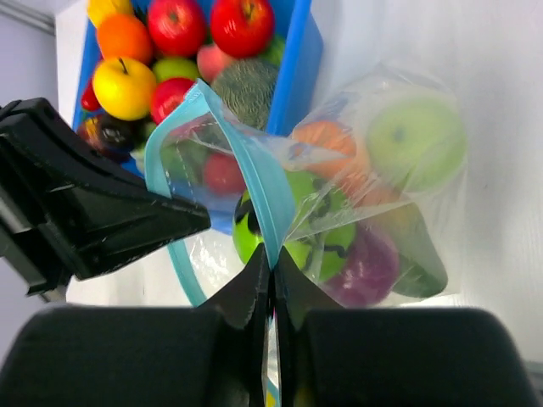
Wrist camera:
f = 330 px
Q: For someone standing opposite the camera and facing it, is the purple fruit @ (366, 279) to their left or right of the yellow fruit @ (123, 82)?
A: left
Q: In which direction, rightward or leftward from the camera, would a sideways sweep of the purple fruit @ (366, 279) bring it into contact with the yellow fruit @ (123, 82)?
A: leftward
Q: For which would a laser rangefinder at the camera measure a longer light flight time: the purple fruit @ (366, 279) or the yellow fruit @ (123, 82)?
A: the yellow fruit
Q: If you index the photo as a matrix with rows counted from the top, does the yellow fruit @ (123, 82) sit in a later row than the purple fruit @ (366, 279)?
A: no
